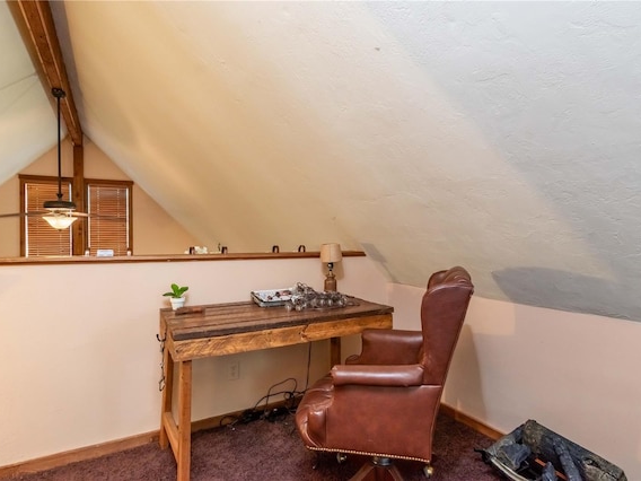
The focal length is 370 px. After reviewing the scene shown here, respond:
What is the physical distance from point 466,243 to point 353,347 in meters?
1.41

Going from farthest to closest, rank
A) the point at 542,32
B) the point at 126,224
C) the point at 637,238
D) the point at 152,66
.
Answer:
1. the point at 126,224
2. the point at 152,66
3. the point at 637,238
4. the point at 542,32

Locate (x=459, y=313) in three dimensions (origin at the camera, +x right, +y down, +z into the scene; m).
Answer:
(0.57, 0.30, 1.50)

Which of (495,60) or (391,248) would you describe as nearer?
(495,60)

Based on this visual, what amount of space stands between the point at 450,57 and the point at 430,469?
1.83 meters

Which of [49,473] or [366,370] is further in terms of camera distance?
[49,473]

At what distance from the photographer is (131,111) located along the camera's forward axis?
3.47 meters

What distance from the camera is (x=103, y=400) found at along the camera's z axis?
208 centimetres

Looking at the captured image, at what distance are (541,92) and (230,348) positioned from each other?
164 cm

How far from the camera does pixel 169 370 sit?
2130mm

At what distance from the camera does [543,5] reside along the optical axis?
0.96 meters

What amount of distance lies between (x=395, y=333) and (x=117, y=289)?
161cm

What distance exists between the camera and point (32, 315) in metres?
1.90

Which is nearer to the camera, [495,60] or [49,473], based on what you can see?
[495,60]

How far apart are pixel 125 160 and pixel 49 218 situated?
2.18 m

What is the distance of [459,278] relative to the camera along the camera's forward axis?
5.07ft

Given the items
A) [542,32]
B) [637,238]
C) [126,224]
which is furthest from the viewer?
[126,224]

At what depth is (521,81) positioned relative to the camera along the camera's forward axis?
1144 millimetres

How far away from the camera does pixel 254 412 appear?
2.50 meters

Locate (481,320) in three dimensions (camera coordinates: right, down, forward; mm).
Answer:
(1052, 520, 2394)

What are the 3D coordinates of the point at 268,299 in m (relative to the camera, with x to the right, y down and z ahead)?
(-0.33, 0.37, 2.29)

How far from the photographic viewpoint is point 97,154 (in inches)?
230

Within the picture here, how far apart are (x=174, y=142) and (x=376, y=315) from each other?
103 inches
